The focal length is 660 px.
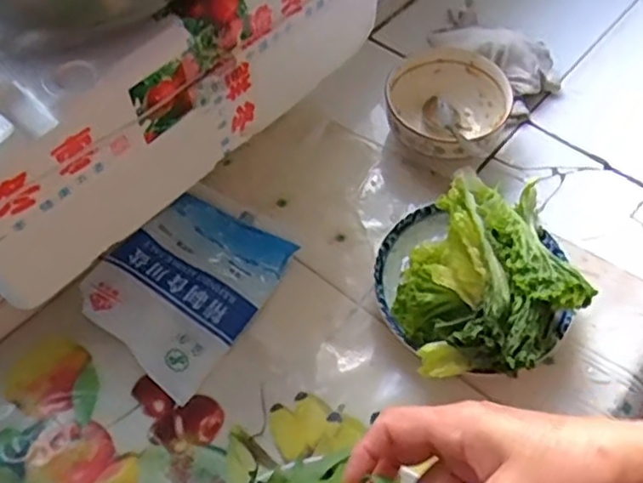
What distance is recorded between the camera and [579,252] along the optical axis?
557 millimetres

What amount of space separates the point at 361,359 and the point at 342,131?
9.25 inches

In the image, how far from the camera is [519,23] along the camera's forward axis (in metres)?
0.892

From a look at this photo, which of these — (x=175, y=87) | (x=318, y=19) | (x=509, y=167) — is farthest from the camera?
(x=509, y=167)

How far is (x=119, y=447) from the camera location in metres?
0.467

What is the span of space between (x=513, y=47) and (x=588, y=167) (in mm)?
138

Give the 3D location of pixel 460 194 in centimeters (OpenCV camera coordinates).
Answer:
(10.4, -3.5, 49.5)

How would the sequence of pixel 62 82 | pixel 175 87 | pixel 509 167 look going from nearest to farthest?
pixel 62 82, pixel 175 87, pixel 509 167

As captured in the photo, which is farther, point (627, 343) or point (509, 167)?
point (509, 167)

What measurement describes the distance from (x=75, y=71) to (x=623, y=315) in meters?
0.435

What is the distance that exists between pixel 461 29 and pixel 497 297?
12.83 inches

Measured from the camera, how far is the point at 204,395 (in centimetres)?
48.7

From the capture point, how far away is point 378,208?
0.603 meters

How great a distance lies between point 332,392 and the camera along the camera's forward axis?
1.619 ft

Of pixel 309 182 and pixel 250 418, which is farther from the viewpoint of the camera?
pixel 309 182

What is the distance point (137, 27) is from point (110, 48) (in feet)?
0.064

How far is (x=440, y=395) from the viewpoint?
0.503 metres

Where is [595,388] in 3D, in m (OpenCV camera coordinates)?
(0.204, 0.109, 0.495)

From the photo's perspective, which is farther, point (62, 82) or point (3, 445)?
point (3, 445)

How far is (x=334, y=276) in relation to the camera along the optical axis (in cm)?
55.5

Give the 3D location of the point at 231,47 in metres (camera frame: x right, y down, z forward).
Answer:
(-0.053, -0.114, 0.389)

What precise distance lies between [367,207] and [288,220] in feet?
0.236

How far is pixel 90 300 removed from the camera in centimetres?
49.8
